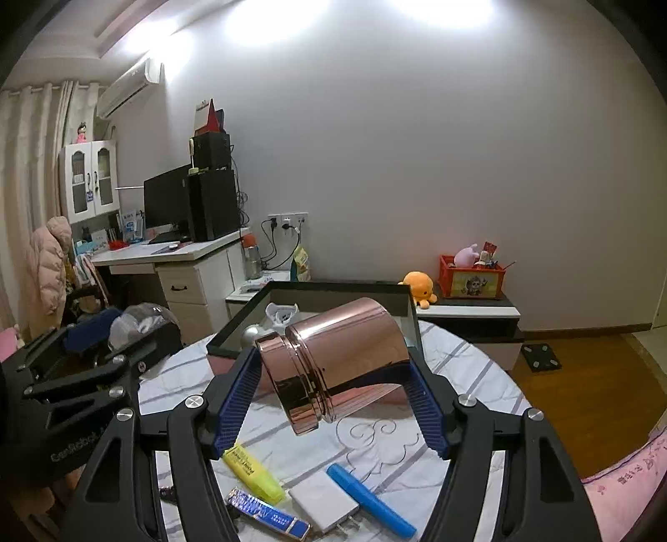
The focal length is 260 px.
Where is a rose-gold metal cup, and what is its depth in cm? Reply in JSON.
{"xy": [313, 365], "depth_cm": 8.7}
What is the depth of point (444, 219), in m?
1.22
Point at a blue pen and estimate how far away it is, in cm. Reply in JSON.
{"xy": [337, 473], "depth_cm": 18.1}
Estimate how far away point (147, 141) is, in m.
1.40
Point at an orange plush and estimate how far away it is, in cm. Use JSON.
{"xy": [420, 283], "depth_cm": 109.1}
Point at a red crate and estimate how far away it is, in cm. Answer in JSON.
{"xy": [473, 283], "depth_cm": 110.2}
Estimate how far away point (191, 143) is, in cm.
103.8
